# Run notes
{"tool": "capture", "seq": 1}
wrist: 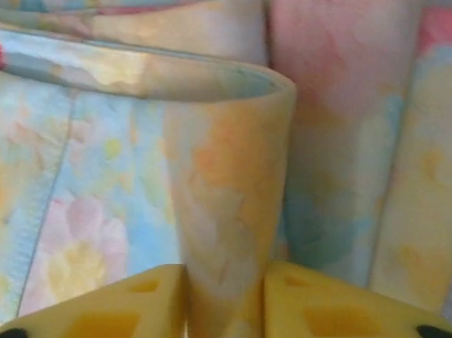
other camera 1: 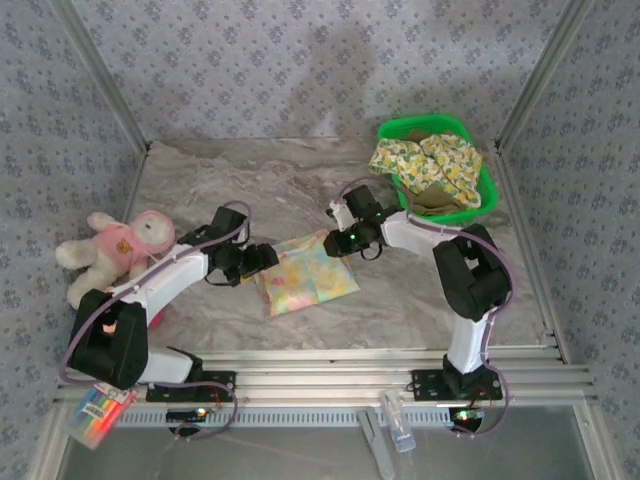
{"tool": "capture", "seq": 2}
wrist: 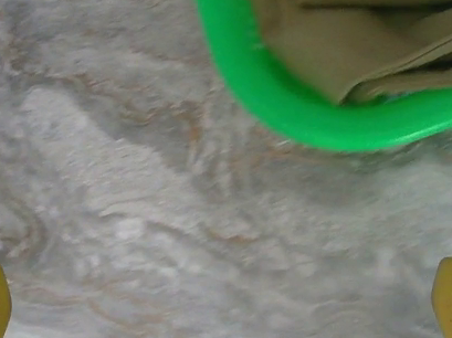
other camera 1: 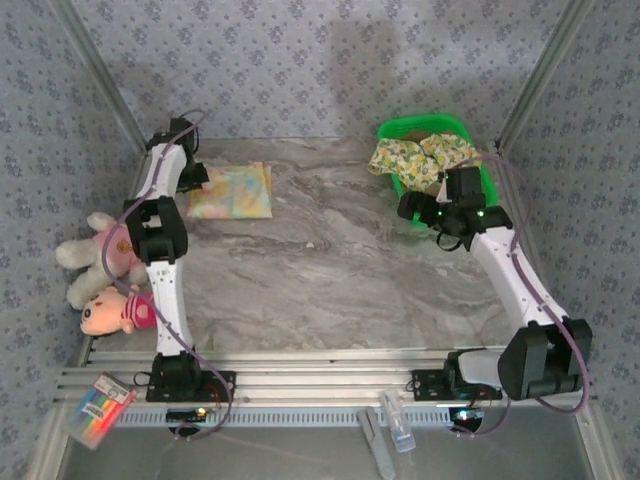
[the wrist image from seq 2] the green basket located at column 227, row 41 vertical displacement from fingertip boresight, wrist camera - 1.9 cm up
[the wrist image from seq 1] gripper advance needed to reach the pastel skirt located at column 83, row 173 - 4.5 cm
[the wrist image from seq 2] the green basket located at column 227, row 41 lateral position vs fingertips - 0.4 cm right
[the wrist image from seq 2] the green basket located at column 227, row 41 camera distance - 20.0 cm
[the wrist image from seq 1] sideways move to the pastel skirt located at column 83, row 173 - 4.3 cm left
